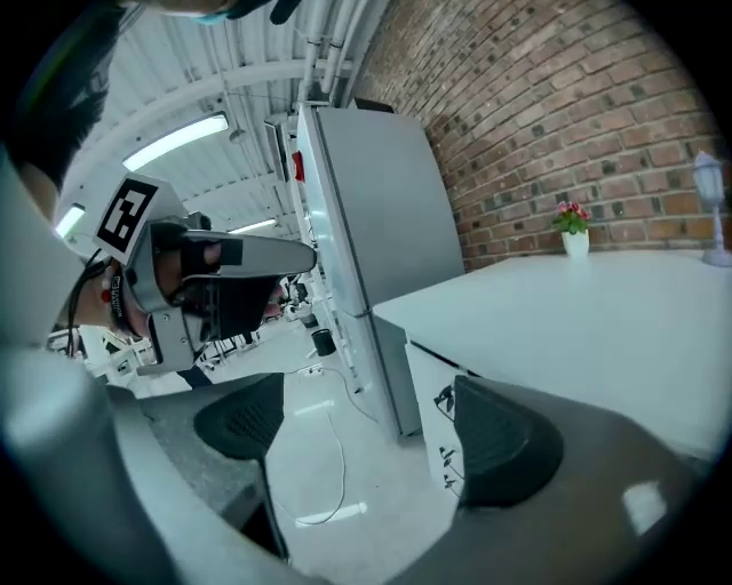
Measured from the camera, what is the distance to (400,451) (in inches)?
24.75

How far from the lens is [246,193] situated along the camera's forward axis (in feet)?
8.885

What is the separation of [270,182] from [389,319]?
3.568 m

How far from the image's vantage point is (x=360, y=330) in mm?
572

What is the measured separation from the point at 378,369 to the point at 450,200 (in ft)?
2.741

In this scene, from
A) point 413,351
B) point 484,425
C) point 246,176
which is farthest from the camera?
point 246,176

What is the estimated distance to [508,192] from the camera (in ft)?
1.556

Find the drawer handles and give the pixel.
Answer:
(445, 401)

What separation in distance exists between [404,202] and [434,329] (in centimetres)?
56.1

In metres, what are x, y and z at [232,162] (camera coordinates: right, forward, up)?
(-1.966, 1.875, 1.964)

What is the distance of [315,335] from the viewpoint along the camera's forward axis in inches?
76.81

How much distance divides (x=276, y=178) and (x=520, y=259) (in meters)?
3.606

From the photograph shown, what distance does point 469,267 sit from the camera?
0.767 meters

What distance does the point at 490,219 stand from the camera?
1.930 ft

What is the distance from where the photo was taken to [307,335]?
2.851 metres

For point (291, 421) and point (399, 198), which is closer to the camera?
point (399, 198)

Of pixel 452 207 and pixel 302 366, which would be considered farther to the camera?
pixel 302 366

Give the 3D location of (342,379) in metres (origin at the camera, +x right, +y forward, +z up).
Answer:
(-0.172, 1.346, -0.724)
